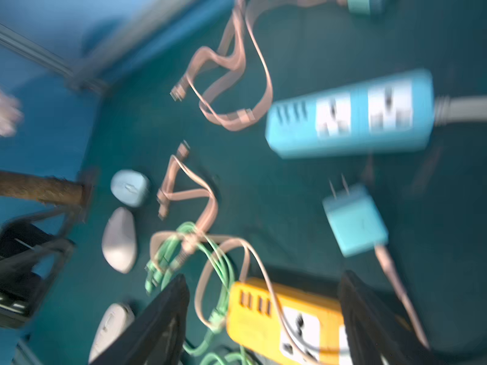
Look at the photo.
side offset from the jaws to the blue power strip at pixel <377, 116> (cm): right: 11.0
remaining stroke from the fingertips to the blue power strip at pixel <377, 116> (cm): 13.3
